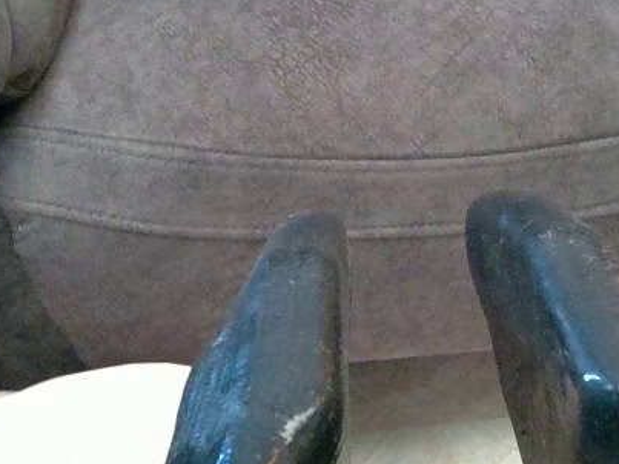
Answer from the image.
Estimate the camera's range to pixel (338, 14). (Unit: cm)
32 centimetres.
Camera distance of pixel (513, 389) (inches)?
Approximately 3 inches.
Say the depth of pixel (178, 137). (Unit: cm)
The depth is 30 centimetres.
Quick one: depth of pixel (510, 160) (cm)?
30 centimetres from the camera.
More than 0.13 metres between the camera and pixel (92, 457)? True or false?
true
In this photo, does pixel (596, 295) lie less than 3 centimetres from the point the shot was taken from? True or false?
false
